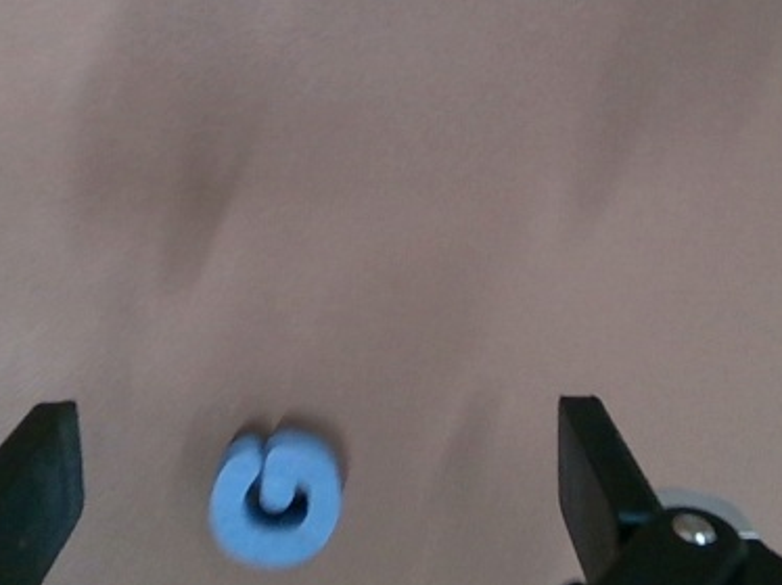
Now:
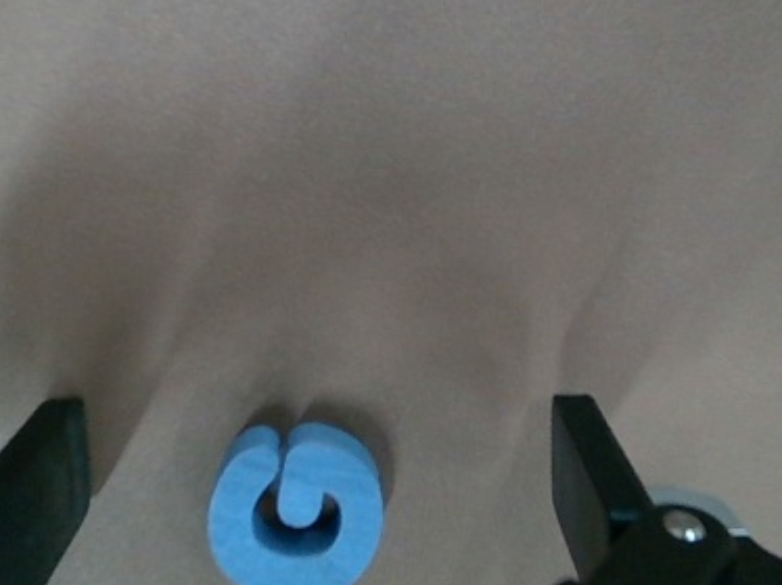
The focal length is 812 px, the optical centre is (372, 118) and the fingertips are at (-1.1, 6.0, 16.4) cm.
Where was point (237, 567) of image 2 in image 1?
[233, 543]
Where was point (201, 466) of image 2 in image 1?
[202, 469]
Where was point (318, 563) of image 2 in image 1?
[293, 536]
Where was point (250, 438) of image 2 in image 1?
[240, 444]
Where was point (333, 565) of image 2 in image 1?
[305, 536]
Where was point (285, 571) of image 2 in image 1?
[269, 544]
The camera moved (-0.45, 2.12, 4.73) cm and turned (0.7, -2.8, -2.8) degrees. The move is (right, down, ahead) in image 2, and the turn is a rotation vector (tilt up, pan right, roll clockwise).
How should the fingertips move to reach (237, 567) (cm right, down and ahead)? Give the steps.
Same point in image 1: (233, 543)
Lens distortion: small
Without the rotation = (233, 543) rotated by (-0.7, 2.8, 2.8) degrees = (252, 546)
Shift in y = 546 - 567 = -21 px
Pixels from centre = 546 - 118 = 428 px
Depth = (focal length * move down - pixels from centre * move ahead) / shift = (812 * 2.12 - 428 * 4.73) / (-21) = (1721.44 - 2024.44) / (-21) = -303 / (-21) = 14.4 cm
Right of the camera = (x - centre x) * depth / focal length = (237 - 372) * 14.4 / 812 = -2.4 cm
Down from the camera = (y - centre y) * depth / focal length = (567 - 118) * 14.4 / 812 = 8.0 cm
Offset = (right, down, depth) - fingertips = (-2.4, 8.0, 14.4) - (-1.1, 6.0, 16.4) = (-1.3, 2.0, -2.0) cm
Between the fingers? maybe
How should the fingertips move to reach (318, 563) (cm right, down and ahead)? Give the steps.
Same point in image 1: (293, 536)
Lens distortion: small
Without the rotation = (293, 536) rotated by (-0.7, 2.8, 2.8) degrees = (312, 543)
Shift in y = 543 - 563 = -20 px
Pixels from centre = 543 - 118 = 425 px
Depth = (focal length * move down - pixels from centre * move ahead) / shift = (812 * 2.12 - 425 * 4.73) / (-20) = (1721.44 - 2010.25) / (-20) = -288.81 / (-20) = 14.4 cm
Right of the camera = (x - centre x) * depth / focal length = (318 - 372) * 14.4 / 812 = -1.0 cm
Down from the camera = (y - centre y) * depth / focal length = (563 - 118) * 14.4 / 812 = 7.9 cm
Offset = (right, down, depth) - fingertips = (-1.0, 7.9, 14.4) - (-1.1, 6.0, 16.4) = (0.1, 1.9, -2.0) cm
Between the fingers? no
